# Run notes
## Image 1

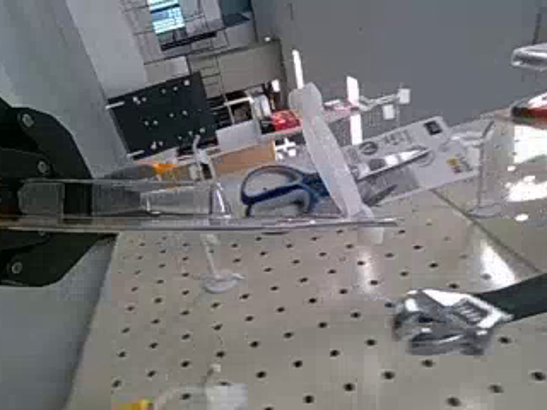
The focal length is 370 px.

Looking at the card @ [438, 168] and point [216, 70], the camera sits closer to the card @ [438, 168].
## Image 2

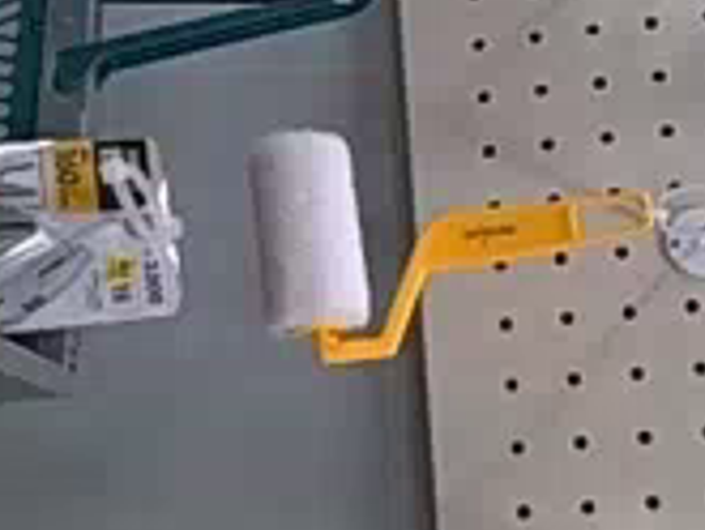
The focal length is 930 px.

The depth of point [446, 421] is 43.5 cm.
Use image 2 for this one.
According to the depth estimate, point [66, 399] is 50.5 cm from the camera.
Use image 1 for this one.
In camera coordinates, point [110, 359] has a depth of 31.4 cm.
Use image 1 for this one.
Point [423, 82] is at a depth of 266.8 cm.
